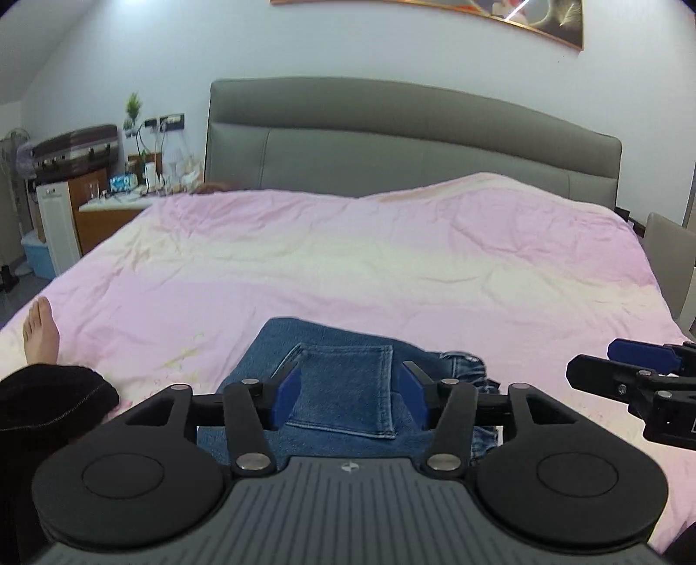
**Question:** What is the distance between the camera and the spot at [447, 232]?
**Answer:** I'd say 87.6 centimeters.

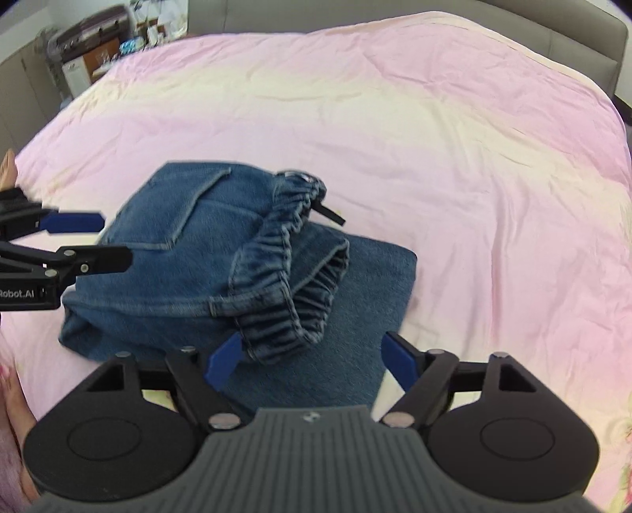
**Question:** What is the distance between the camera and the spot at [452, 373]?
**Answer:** I'd say 7.9 centimeters.

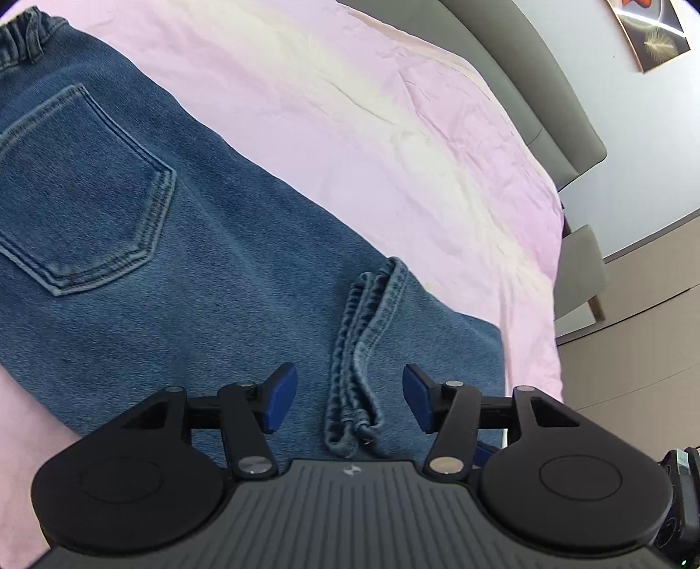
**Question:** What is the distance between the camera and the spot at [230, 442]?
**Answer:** I'd say 6.8 centimeters.

